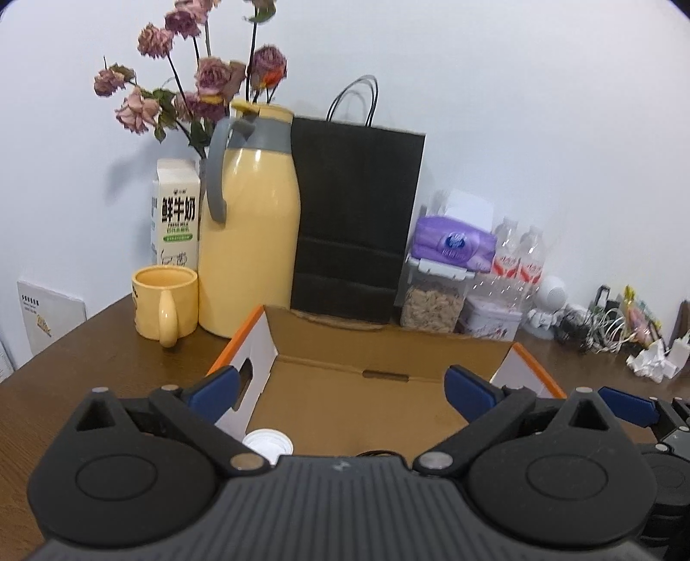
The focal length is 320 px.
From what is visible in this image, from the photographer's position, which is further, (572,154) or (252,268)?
(572,154)

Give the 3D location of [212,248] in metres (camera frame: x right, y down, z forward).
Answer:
(-0.166, -0.051, 0.386)

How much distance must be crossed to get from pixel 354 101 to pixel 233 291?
0.43m

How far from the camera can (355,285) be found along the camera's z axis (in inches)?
21.39

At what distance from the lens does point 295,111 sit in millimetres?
561

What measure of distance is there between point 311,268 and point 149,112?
37.7 centimetres

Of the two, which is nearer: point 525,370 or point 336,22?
point 525,370

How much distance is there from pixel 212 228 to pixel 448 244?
350 mm

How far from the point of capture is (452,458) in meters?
0.06

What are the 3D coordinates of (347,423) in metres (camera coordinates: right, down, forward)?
(0.005, 0.135, 0.305)

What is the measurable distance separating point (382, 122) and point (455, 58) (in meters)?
0.22

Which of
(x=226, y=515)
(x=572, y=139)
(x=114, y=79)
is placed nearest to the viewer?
(x=226, y=515)

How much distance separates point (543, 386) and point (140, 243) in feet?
2.69

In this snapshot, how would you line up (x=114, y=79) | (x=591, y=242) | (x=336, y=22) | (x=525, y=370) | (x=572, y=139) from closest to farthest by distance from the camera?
(x=525, y=370) < (x=114, y=79) < (x=336, y=22) < (x=572, y=139) < (x=591, y=242)

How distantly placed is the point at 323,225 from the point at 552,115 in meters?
0.57

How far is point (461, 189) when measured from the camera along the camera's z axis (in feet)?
1.95

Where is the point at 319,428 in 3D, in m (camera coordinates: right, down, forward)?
(-0.023, 0.136, 0.291)

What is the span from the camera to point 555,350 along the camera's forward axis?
1.804 feet

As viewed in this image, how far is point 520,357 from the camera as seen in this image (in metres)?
0.35

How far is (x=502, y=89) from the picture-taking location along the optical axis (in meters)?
0.52

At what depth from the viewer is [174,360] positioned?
0.34 metres

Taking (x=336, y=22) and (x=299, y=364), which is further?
(x=336, y=22)

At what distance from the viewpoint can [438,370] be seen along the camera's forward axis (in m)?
0.39
